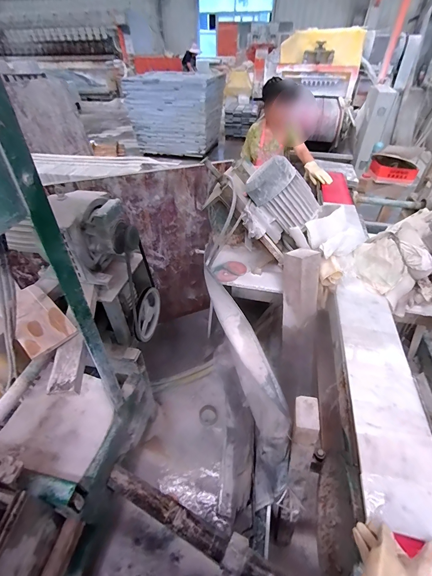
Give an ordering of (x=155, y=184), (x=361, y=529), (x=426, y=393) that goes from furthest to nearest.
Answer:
(x=426, y=393)
(x=155, y=184)
(x=361, y=529)

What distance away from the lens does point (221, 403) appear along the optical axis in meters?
1.411

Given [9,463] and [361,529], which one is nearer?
[361,529]

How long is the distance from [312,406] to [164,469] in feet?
2.846

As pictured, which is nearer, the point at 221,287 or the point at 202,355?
the point at 221,287

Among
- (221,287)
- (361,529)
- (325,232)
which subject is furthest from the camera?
(221,287)

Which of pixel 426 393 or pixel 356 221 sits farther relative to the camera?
pixel 426 393

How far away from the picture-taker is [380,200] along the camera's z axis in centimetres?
178.2

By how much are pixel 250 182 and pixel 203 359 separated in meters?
1.063

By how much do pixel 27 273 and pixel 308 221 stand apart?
111.0cm

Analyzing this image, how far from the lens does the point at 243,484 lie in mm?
1044

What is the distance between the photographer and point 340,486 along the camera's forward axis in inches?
27.61

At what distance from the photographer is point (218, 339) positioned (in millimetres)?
1655

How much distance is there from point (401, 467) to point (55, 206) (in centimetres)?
101.1

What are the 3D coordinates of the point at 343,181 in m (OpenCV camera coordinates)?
(0.742, -0.623, 1.645)

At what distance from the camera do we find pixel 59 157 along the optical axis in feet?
5.417

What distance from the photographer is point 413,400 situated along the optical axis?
0.633 m

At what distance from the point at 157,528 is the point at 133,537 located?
8.7 centimetres

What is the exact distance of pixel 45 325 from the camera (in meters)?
0.766

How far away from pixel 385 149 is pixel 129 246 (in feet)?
6.021

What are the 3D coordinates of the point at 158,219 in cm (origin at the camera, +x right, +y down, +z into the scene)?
(-25.5, -30.5, 125.8)

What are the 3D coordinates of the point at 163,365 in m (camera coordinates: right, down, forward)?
(-0.301, 0.448, 1.631)

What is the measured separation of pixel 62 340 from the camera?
74.9 centimetres
